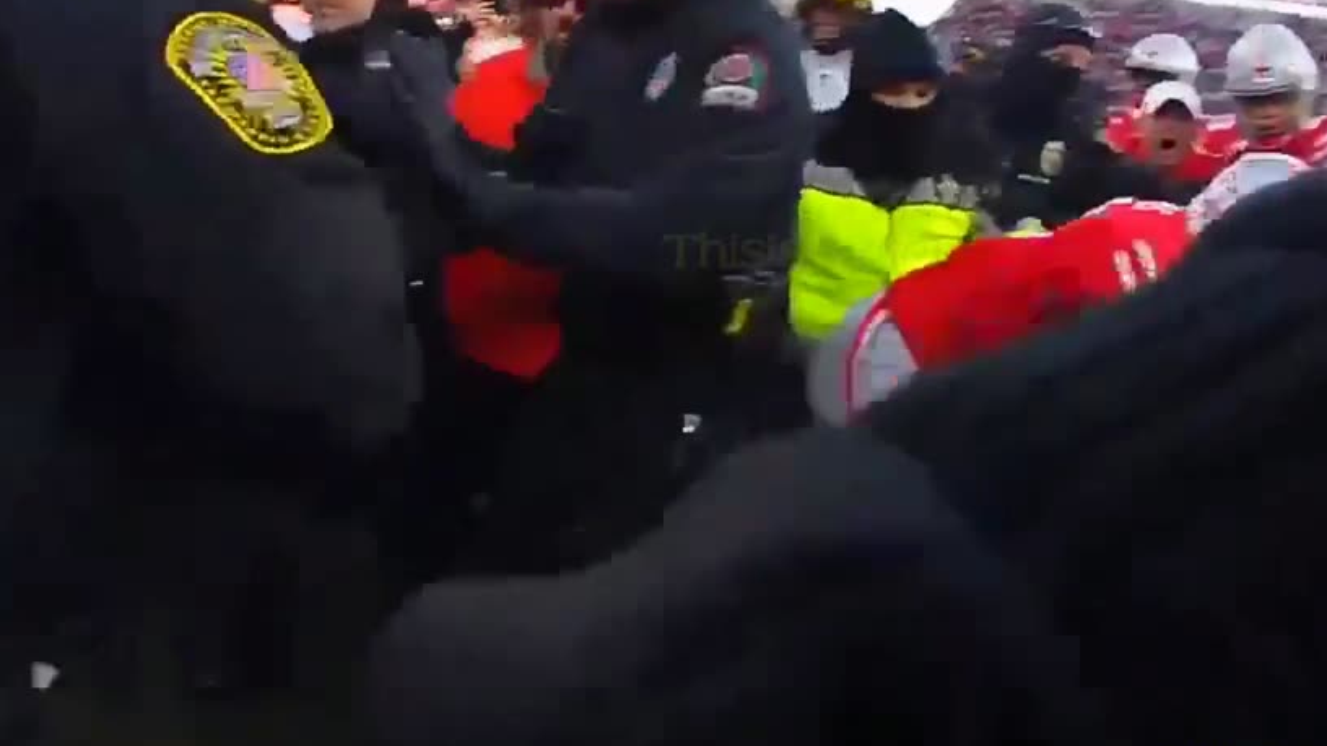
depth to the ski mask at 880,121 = 3.77 meters
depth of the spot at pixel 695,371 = 3.85 meters
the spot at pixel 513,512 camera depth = 3.80 meters
